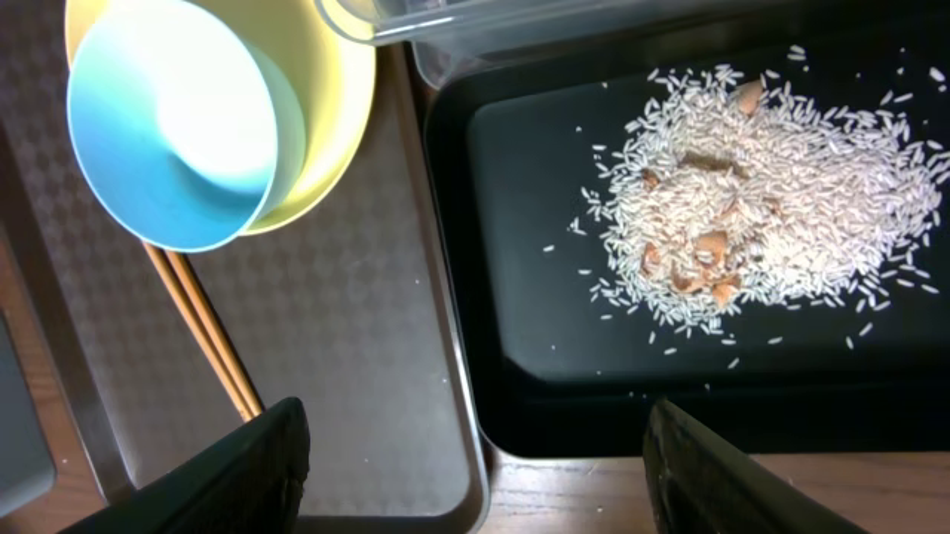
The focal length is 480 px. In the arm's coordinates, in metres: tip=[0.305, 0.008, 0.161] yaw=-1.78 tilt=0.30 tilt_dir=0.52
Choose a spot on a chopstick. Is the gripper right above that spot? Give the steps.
Chopstick: pixel (172, 267)
Going straight down, the gripper lands at: (537, 266)
Error right in the image ≈ -0.233 m
Error up in the image ≈ -0.013 m
Image right, in the arm's axes = (cos(yaw), sin(yaw)) = (cos(-1.78), sin(-1.78)) = (-0.208, -0.978)
Image up, in the arm's axes = (-sin(yaw), cos(yaw)) = (0.978, -0.208)
Move = error right × image right + error up × image up = -0.233 × (-0.208, -0.978) + (-0.013) × (0.978, -0.208) = (0.036, 0.231) m
Target = tip + move = (0.305, 0.008) + (0.036, 0.231) = (0.341, 0.239) m
Distance to move = √(0.036² + 0.231²) = 0.234 m
Lined up (within 0.02 m)? 0.234 ≥ 0.02, so no
